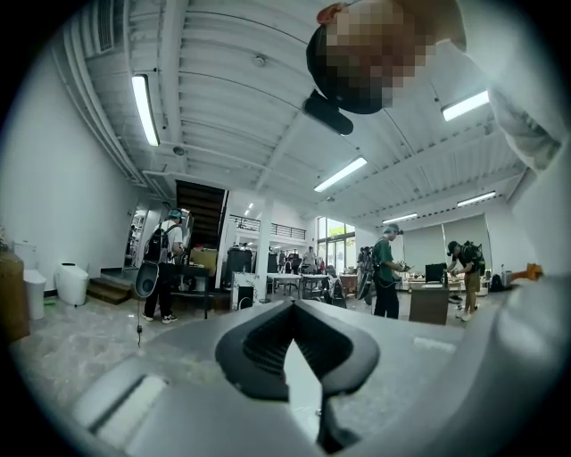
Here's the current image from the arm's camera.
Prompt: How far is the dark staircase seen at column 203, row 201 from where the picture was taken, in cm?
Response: 312.7

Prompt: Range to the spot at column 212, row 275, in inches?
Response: 91.0

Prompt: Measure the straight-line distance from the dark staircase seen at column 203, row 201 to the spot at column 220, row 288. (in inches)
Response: 88.1

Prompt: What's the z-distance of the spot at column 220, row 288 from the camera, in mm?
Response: 2553

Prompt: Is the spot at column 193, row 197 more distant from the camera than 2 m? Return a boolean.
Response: True

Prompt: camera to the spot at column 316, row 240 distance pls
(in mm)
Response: 5413

